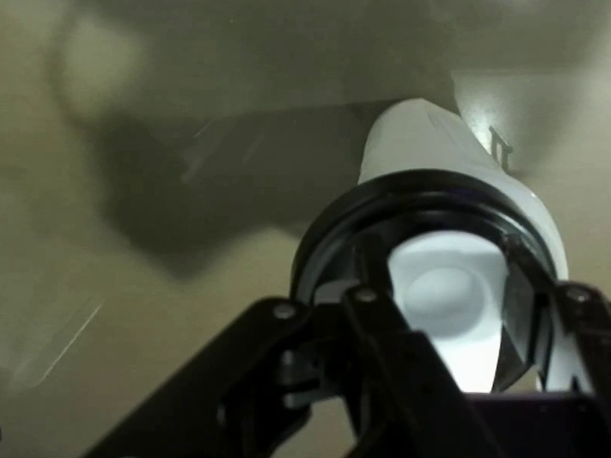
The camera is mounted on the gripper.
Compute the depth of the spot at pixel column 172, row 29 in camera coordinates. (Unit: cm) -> 36.5 centimeters
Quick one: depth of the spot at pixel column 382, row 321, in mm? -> 117 millimeters
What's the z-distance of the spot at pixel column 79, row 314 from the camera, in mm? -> 472 millimeters
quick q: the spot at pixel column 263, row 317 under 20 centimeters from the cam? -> Yes
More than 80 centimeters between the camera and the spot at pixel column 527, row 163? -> No
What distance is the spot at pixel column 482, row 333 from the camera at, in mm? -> 167 millimeters
